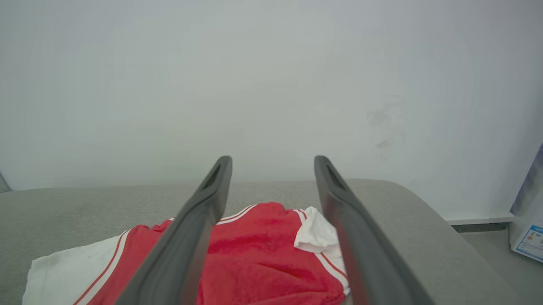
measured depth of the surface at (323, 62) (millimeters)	531
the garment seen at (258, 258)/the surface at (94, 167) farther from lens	surface at (94, 167)
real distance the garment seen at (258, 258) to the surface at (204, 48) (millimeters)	507
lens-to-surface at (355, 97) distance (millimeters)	561
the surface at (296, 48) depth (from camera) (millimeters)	522
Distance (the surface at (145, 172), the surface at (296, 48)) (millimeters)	604
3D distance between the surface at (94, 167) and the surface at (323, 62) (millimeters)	802
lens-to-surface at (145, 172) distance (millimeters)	676
